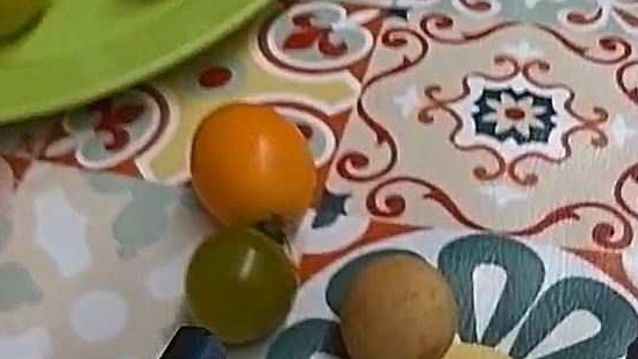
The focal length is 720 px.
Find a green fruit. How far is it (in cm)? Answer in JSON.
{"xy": [242, 282], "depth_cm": 15.9}
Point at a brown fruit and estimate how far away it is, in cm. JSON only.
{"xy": [399, 314], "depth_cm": 15.3}
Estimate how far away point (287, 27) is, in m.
0.25
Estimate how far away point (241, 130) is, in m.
0.18
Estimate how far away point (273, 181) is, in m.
0.18
